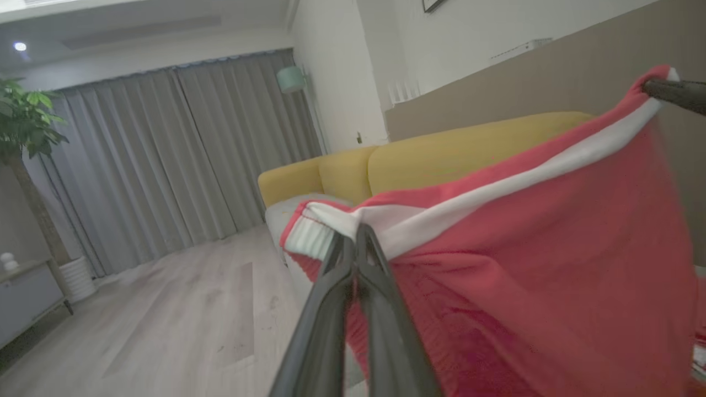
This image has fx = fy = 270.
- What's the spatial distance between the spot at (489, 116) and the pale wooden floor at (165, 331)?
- 1.95 m
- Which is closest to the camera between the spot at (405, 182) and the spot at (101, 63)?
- the spot at (405, 182)
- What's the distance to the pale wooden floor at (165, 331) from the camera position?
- 1.46 m
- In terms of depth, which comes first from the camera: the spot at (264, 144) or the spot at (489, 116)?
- the spot at (489, 116)
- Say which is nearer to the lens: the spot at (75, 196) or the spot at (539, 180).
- the spot at (539, 180)
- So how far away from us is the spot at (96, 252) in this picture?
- 2.88 m
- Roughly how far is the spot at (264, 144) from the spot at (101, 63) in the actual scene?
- 1.83 m
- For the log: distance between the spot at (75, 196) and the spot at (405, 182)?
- 3.53 m
